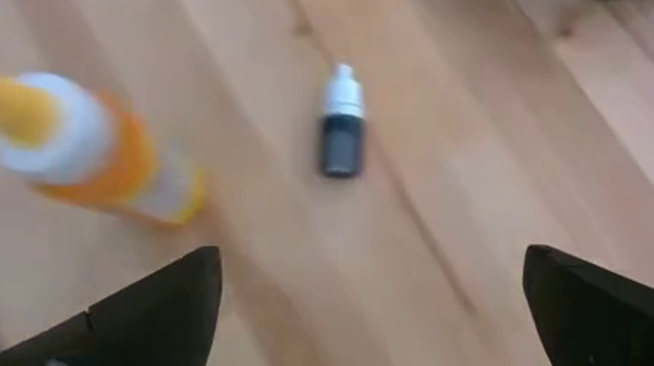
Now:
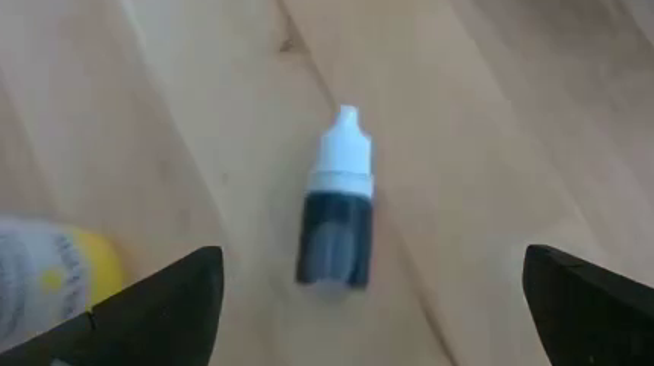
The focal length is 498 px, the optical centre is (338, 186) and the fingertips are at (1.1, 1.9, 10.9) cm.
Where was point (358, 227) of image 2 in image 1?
[355, 133]
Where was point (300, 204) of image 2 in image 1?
[314, 127]
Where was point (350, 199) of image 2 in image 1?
[349, 118]
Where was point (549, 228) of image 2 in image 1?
[477, 142]
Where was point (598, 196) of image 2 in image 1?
[505, 119]
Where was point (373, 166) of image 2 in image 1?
[363, 99]
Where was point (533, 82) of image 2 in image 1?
[459, 47]
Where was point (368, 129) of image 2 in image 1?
[358, 78]
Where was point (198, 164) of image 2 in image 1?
[245, 105]
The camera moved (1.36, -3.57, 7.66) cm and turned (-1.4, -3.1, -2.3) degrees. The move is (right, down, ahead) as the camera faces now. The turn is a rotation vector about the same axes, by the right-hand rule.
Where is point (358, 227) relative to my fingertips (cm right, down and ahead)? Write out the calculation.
In image 1: (355, 133)
Lens distortion: small
With the camera's turn undone = (355, 133) rotated by (1.4, 3.1, 2.3) degrees = (385, 122)
Parallax in y = 122 - 227 = -105 px
Pixels from centre = 122 - 186 = -64 px
Depth = (focal length · move down - pixels from centre · move ahead) / parallax = (498 · (-3.57) - (-64) · 7.66) / (-105) = (-1777.86 - (-490.24)) / (-105) = -1287.62 / (-105) = 12.3 cm
Right of the camera = (x - centre x) · depth / focal length = (358 - 338) · 12.3 / 498 = 0.5 cm
Down from the camera = (y - centre y) · depth / focal length = (227 - 186) · 12.3 / 498 = 1.0 cm
Offset = (right, down, depth) - fingertips = (0.5, 1.0, 12.3) - (1.1, 1.9, 10.9) = (-0.6, -0.9, 1.4) cm
Would closing now pinch that exact spot? no
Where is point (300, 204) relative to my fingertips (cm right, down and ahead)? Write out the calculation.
In image 1: (314, 127)
Lens distortion: small
With the camera's turn undone = (314, 127) rotated by (1.4, 3.1, 2.3) degrees = (344, 114)
Parallax in y = 114 - 204 = -90 px
Pixels from centre = 114 - 186 = -72 px
Depth = (focal length · move down - pixels from centre · move ahead) / parallax = (498 · (-3.57) - (-72) · 7.66) / (-90) = (-1777.86 - (-551.52)) / (-90) = -1226.34 / (-90) = 13.6 cm
Right of the camera = (x - centre x) · depth / focal length = (300 - 338) · 13.6 / 498 = -1.0 cm
Down from the camera = (y - centre y) · depth / focal length = (204 - 186) · 13.6 / 498 = 0.5 cm
Offset = (right, down, depth) - fingertips = (-1.0, 0.5, 13.6) - (1.1, 1.9, 10.9) = (-2.1, -1.4, 2.7) cm
Would closing now pinch that exact spot? no
